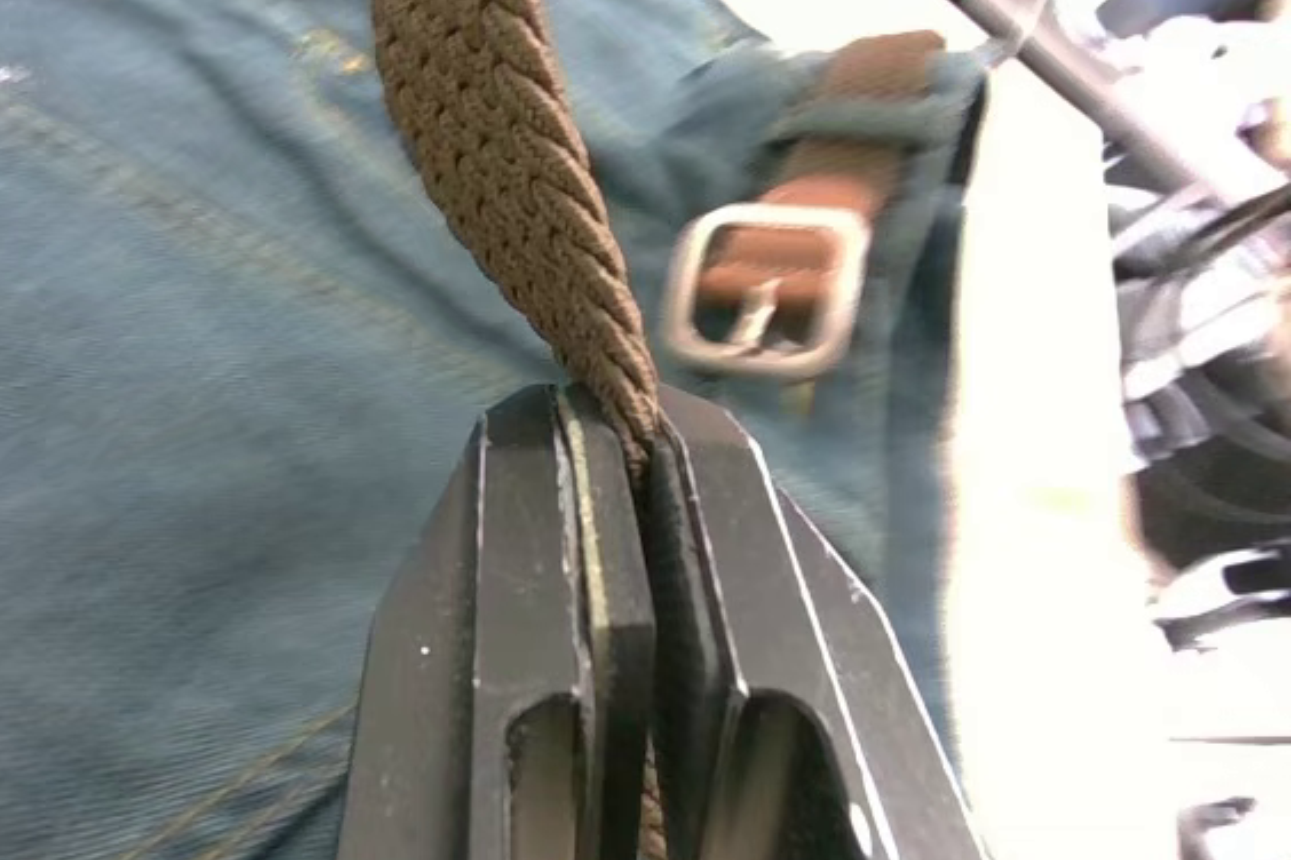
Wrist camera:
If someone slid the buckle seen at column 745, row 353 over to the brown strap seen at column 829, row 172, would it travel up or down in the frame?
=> up
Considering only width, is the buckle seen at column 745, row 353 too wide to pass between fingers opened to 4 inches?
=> no
